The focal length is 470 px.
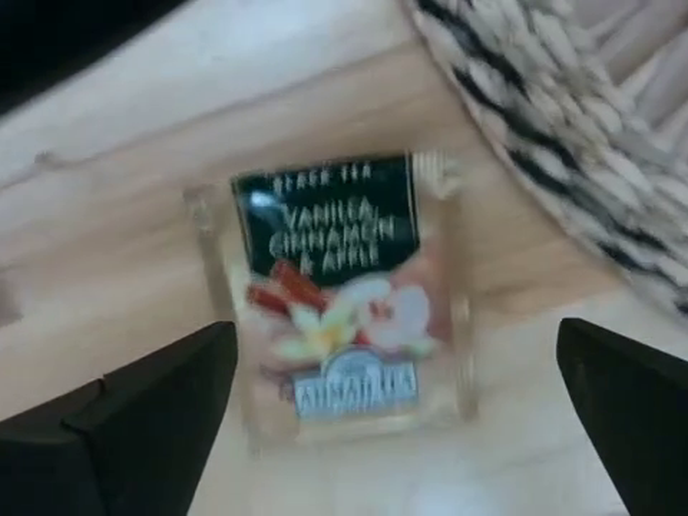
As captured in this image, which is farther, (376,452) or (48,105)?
(376,452)

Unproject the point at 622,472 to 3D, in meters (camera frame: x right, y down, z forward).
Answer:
(0.052, 0.040, 0.083)

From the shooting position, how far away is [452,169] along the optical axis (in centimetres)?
11.7

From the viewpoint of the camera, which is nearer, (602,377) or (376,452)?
(602,377)

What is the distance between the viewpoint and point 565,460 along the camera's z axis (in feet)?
0.45

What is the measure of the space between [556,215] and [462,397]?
57 mm

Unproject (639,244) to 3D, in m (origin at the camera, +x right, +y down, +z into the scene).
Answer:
(0.077, -0.004, 0.118)

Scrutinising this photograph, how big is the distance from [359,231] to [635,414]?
72 millimetres

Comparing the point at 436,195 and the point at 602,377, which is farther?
the point at 436,195

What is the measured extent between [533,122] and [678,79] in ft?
0.12

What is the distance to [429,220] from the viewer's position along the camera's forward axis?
4.73 inches

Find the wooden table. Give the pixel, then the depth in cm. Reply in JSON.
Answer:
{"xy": [85, 228], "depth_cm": 12.1}

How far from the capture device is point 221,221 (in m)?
0.12

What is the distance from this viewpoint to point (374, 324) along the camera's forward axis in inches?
5.01

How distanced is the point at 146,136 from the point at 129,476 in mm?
80

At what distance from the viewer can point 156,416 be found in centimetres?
7.4

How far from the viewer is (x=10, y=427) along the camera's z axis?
0.06m

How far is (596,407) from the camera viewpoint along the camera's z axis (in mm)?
90

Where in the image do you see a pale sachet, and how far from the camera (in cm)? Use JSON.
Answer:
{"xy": [344, 293], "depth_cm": 12.5}
